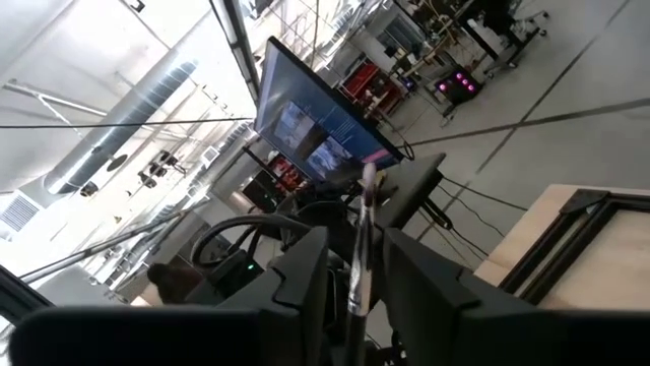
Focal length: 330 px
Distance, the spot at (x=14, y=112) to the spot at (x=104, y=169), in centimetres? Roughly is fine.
Approximately 92 cm.

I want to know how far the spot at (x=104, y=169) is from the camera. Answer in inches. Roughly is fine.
Depth: 136 in.

